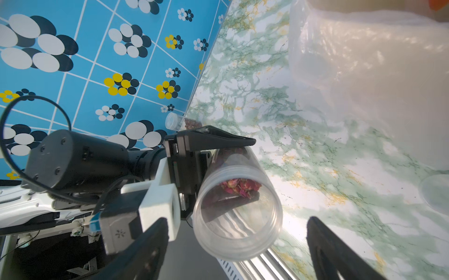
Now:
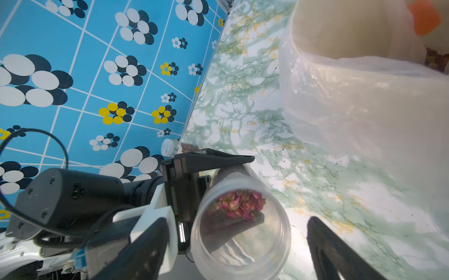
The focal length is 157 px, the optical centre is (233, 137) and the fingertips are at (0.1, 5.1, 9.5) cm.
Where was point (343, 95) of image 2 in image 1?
[349, 49]
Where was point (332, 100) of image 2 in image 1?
[338, 56]
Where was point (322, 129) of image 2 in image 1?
[325, 93]
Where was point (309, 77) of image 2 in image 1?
[318, 33]
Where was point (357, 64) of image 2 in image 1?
[367, 18]
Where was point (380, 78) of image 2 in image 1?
[386, 29]
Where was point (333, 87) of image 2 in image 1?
[340, 42]
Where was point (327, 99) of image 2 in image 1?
[333, 56]
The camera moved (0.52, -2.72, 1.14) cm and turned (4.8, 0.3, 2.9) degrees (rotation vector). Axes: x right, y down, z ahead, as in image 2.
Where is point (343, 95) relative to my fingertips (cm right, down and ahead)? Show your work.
Same point in image 1: (349, 49)
Lens distortion: small, but non-square pixels can throw off triangulation
Estimated depth: about 11.0 cm
Right of the camera: about 7.7 cm
Down from the camera: about -2.7 cm
From the fingertips = (right, down, depth) - fingertips = (7.7, -2.7, 11.0) - (0.1, 5.1, 9.5) = (7.6, -7.8, 1.5) cm
Is that point where the fingertips would close? no
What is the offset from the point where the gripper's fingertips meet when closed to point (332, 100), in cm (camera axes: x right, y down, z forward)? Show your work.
Same point in image 1: (338, 56)
Lens distortion: small, but non-square pixels can throw off triangulation
Estimated depth: about 11.8 cm
Right of the camera: about 7.4 cm
Down from the camera: about -2.6 cm
From the fingertips = (right, down, depth) - fingertips = (7.4, -2.6, 11.8) - (0.1, 5.1, 9.5) = (7.3, -7.7, 2.3) cm
Is that point where the fingertips would close? no
